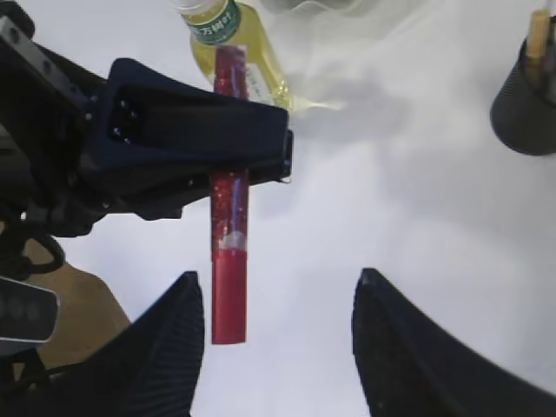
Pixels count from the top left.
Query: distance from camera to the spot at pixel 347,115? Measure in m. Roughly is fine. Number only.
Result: 0.45
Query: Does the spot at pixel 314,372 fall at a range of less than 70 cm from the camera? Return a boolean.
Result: True
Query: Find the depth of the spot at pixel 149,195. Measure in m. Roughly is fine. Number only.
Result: 0.20
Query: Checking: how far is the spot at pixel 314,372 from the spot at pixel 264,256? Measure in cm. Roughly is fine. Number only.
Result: 12
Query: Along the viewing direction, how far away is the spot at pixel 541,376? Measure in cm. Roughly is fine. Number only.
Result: 35
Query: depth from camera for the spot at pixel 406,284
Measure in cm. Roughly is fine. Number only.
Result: 40
